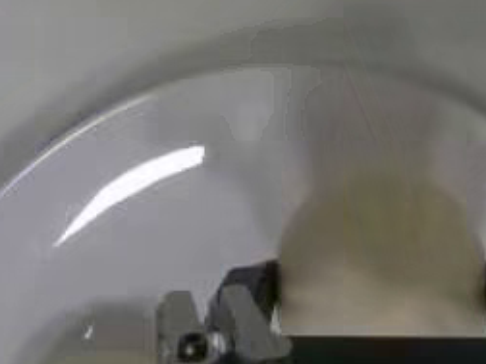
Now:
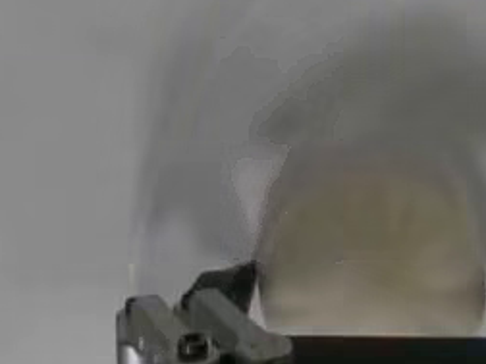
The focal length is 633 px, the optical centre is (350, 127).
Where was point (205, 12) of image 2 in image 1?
out of view
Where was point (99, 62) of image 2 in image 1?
out of view
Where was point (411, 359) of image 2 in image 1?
on the gripper
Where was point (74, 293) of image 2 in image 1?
out of view
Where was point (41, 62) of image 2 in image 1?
out of view
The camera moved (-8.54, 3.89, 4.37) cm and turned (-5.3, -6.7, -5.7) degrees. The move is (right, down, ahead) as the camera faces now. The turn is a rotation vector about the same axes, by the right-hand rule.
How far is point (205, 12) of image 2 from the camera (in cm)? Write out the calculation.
Same point in image 1: out of view, so can't triangulate
Depth by eye: about 24.3 cm
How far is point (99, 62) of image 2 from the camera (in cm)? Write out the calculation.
Same point in image 1: out of view, so can't triangulate
Depth by eye: about 24.2 cm
